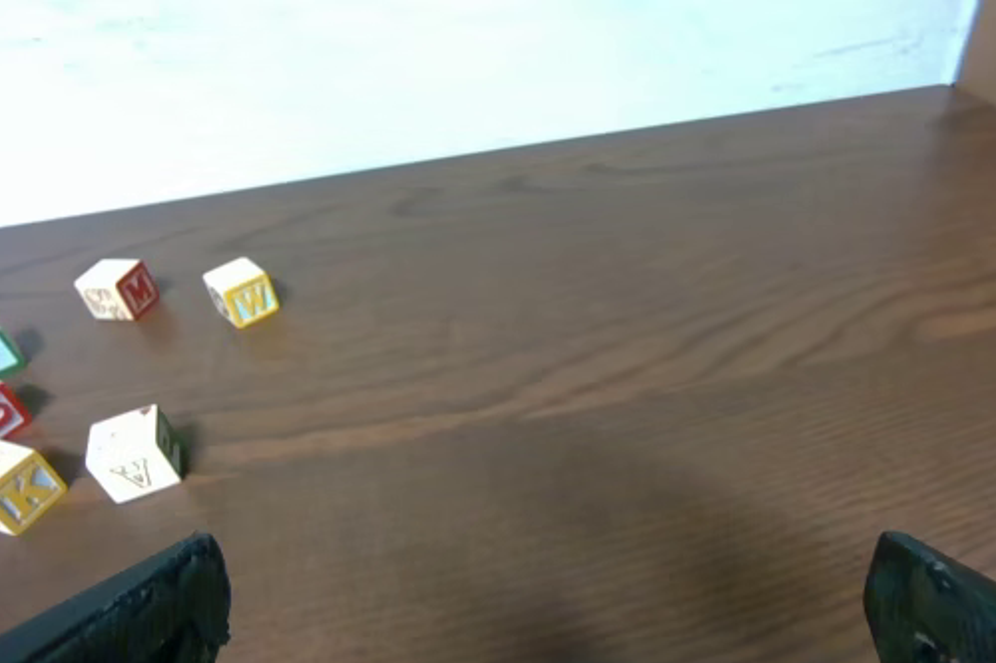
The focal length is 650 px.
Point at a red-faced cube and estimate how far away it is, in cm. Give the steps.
Pixel: (118, 291)
Endpoints: (99, 261), (137, 317)
Size in pixels = √((137 - 99)² + (317 - 261)²) = 68 px
Actual size ≈ 4.4 cm
Depth = focal length · actual size / size in pixels = 650 · 4.4 / 68 = 42.1 cm
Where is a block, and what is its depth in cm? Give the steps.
Pixel: (238, 281)
Endpoints: (229, 264), (255, 320)
Size in pixels = √((255 - 229)² + (320 - 264)²) = 62 px
Actual size ≈ 3.9 cm
Depth = focal length · actual size / size in pixels = 650 · 3.9 / 62 = 40.9 cm
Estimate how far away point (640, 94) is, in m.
0.592
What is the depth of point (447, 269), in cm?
44.8
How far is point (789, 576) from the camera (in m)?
0.255
